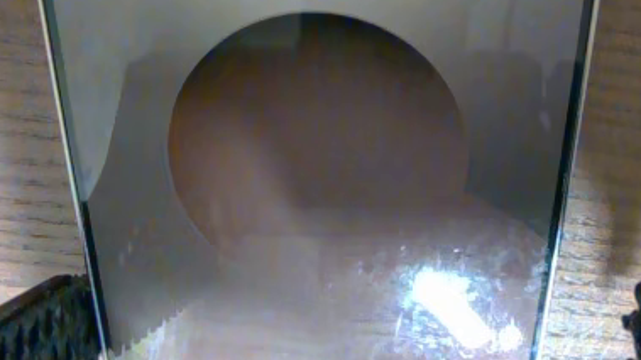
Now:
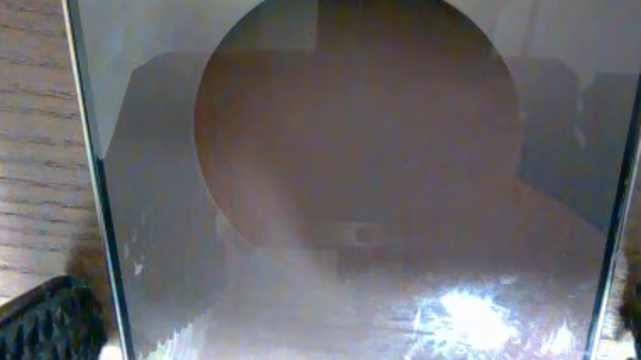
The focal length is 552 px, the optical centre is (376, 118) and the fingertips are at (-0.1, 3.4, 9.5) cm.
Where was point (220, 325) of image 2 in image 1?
[195, 330]
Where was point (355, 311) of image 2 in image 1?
[321, 316]
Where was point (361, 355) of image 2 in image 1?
[327, 356]
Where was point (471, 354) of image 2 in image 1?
[428, 352]
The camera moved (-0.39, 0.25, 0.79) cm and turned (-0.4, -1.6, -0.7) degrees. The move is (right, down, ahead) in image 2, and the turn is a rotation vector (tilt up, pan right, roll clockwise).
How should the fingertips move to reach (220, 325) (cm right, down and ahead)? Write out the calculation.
In image 1: (195, 330)
Lens distortion: small
With the camera's turn undone = (195, 330) rotated by (0.4, 1.6, 0.7) degrees = (210, 322)
Shift in x = 210 − 220 = -10 px
Pixels from centre = 210 − 376 = -166 px
Depth = (focal length × move right − pixels from centre × move ahead) ÷ shift = (552 × (-0.39) − (-166) × 0.79) ÷ (-10) = (-215.28 − (-131.14)) ÷ (-10) = -84.14 ÷ (-10) = 8.4 cm
Right of the camera = (x − centre x) × depth ÷ focal length = (220 − 376) × 8.4 ÷ 552 = -2.4 cm
Down from the camera = (y − centre y) × depth ÷ focal length = (325 − 118) × 8.4 ÷ 552 = 3.2 cm
Offset = (right, down, depth) − fingertips = (-2.4, 3.2, 8.4) − (-0.1, 3.4, 9.5) = (-2.3, -0.2, -1.1) cm
Would the fingertips close on that exact spot? maybe
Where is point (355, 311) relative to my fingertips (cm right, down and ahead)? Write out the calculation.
In image 1: (321, 316)
Lens distortion: small
With the camera's turn undone = (321, 316) rotated by (0.4, 1.6, 0.7) degrees = (334, 311)
Shift in x = 334 − 355 = -21 px
Pixels from centre = 334 − 376 = -42 px
Depth = (focal length × move right − pixels from centre × move ahead) ÷ shift = (552 × (-0.39) − (-42) × 0.79) ÷ (-21) = (-215.28 − (-33.18)) ÷ (-21) = -182.1 ÷ (-21) = 8.7 cm
Right of the camera = (x − centre x) × depth ÷ focal length = (355 − 376) × 8.7 ÷ 552 = -0.3 cm
Down from the camera = (y − centre y) × depth ÷ focal length = (311 − 118) × 8.7 ÷ 552 = 3.0 cm
Offset = (right, down, depth) − fingertips = (-0.3, 3.0, 8.7) − (-0.1, 3.4, 9.5) = (-0.2, -0.4, -0.8) cm
Would the fingertips close on that exact spot? yes
